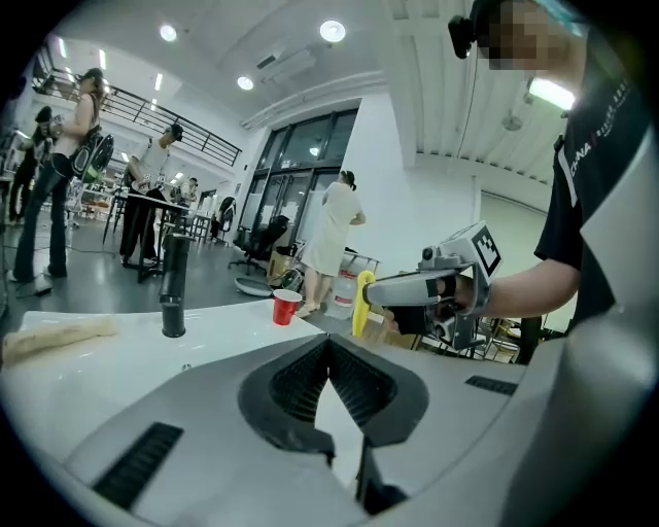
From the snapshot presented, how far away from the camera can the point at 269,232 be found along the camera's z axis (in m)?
2.402

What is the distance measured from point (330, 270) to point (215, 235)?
15.610ft

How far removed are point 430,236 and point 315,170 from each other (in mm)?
2969

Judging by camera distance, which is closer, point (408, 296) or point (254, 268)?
point (408, 296)

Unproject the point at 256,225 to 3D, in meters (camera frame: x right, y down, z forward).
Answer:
(-2.104, -1.044, 4.375)

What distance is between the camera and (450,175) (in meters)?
1.887

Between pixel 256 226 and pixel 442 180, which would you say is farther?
pixel 256 226

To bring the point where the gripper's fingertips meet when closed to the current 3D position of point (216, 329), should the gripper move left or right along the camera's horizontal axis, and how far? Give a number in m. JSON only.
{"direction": "left", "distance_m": 0.240}

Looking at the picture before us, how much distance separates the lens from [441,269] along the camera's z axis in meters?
0.174

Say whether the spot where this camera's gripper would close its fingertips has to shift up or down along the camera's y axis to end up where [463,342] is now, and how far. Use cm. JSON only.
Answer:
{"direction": "down", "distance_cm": 4.6}

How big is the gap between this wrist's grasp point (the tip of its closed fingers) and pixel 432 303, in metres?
0.105

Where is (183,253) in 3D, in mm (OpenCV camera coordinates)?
(-237, -12, 204)

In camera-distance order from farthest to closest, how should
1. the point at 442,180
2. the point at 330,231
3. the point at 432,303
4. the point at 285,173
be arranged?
the point at 285,173 > the point at 442,180 > the point at 330,231 > the point at 432,303

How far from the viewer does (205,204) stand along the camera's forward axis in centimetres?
467.7

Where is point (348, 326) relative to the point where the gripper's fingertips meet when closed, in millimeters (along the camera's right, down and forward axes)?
(216, 645, 1450)

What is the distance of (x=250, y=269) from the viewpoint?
274.8 centimetres

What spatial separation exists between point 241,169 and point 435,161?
5727 millimetres

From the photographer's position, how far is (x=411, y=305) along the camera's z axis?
0.479 feet

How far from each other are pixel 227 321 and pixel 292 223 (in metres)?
3.601

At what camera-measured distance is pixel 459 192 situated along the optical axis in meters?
1.827

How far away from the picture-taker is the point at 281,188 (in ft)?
12.976

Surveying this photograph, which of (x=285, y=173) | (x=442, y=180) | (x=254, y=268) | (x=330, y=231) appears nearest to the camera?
(x=330, y=231)

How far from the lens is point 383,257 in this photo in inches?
91.95

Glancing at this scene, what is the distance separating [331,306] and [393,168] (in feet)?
8.030

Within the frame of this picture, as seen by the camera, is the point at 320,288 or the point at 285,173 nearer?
the point at 320,288

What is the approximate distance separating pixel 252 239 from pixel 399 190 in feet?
8.320

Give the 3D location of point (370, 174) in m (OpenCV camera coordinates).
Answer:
(0.763, -1.539, 2.514)
